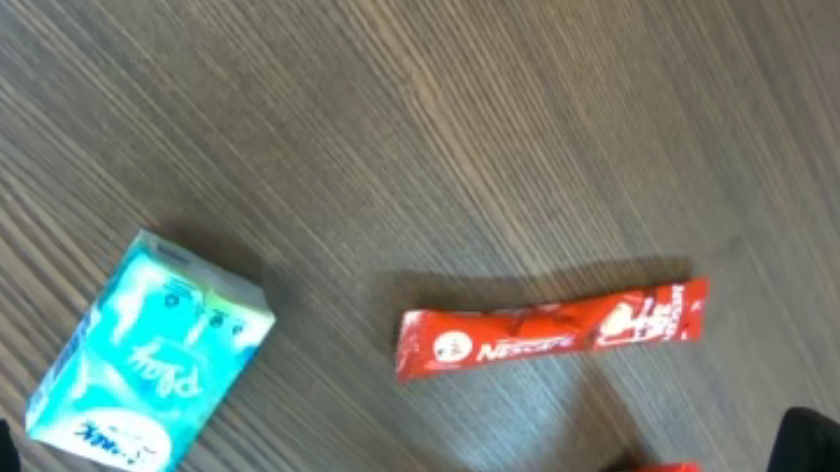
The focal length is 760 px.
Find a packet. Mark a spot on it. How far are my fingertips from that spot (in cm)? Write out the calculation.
Where the fingertips would meet: pixel (387, 453), depth ~ 9.5 cm
Packet: pixel (178, 319), depth ~ 24.4 cm
Forward = object depth - fingertip depth = 24.4 - 9.5 = 14.9 cm
Right of the fingertips ~ -6.9 cm
Down from the fingertips ~ 1.0 cm
Straight-line distance = sqrt(forward**2 + right**2 + down**2) = sqrt(14.9**2 + (-6.9)**2 + 1.0**2) = 16.5 cm
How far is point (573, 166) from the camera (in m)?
0.312
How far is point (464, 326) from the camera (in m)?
0.299
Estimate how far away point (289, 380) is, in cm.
29.7
